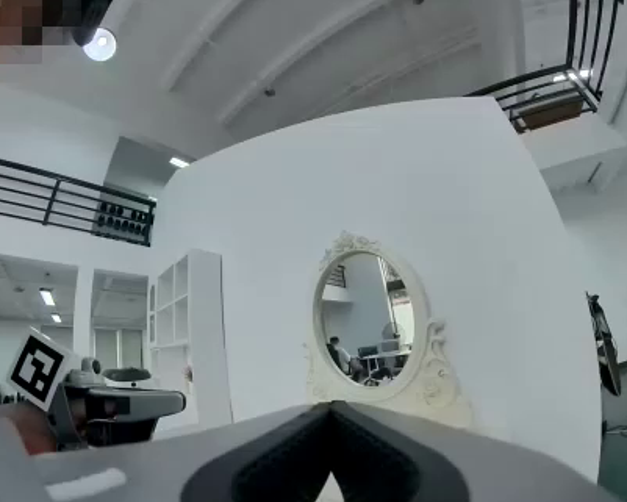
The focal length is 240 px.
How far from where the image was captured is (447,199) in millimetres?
845

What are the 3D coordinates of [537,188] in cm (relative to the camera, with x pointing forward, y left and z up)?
(64.3, -79.2, 25.5)

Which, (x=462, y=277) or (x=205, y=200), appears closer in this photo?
(x=462, y=277)

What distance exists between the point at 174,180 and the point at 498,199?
371.3cm

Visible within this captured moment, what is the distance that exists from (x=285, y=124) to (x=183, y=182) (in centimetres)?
325.3

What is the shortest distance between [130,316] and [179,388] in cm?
311.4

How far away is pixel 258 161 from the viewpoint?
176.0 cm

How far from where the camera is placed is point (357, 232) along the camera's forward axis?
1.069 metres

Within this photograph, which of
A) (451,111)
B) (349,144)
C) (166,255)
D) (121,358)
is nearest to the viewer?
(451,111)

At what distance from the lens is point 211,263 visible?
1698mm

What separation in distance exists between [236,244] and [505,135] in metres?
1.649

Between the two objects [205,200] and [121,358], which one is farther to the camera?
[121,358]

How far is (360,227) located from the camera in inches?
41.84

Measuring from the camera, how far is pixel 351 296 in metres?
1.022

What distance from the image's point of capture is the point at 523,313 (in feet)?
1.921

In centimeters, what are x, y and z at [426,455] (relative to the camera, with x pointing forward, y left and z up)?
(5.2, -3.4, -6.3)

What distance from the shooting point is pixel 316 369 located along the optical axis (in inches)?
38.38

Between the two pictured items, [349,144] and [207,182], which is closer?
[349,144]

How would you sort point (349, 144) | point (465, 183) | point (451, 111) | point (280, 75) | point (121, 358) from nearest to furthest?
point (465, 183), point (451, 111), point (349, 144), point (121, 358), point (280, 75)

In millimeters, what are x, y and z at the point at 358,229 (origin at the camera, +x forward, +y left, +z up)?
(1067, -205, 102)

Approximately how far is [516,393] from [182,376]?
1877 mm

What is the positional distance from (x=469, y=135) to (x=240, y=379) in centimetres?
178.6

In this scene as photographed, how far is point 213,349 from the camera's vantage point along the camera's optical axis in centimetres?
143.1
